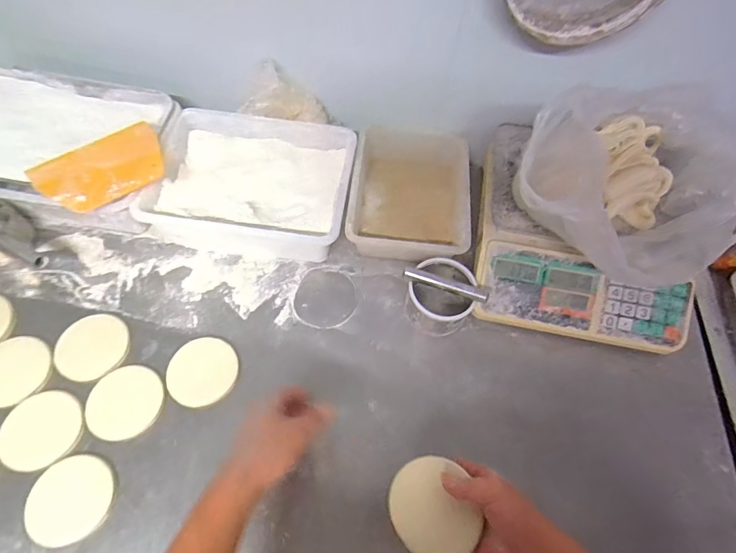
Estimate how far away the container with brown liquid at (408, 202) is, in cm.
75.4
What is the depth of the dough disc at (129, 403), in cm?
59.2
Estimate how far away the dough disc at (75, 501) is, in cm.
52.9
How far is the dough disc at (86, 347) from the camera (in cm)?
63.1
